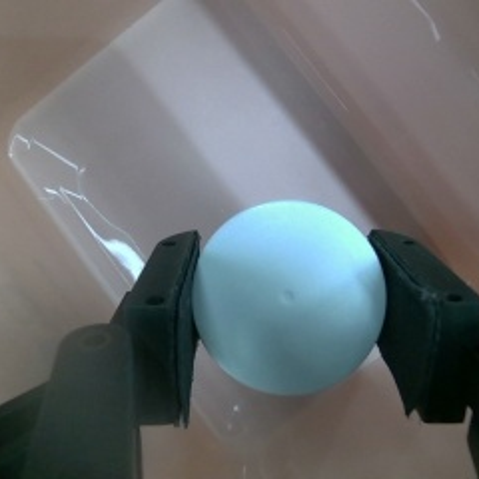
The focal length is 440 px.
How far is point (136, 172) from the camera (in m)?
0.216
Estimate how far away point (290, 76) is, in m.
0.209
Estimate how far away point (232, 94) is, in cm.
21.2
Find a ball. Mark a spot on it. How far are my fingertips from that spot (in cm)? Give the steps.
Where the fingertips would meet: pixel (278, 264), depth ≈ 11.2 cm
Ball: pixel (288, 284), depth ≈ 8.6 cm
Forward = object depth - fingertip depth = 8.6 - 11.2 = -2.6 cm
Right of the fingertips ≈ 0.0 cm
Down from the fingertips ≈ 0.2 cm
Total distance = √(forward² + right² + down²) = √((-2.6)² + 0.0² + 0.2²) = 2.6 cm
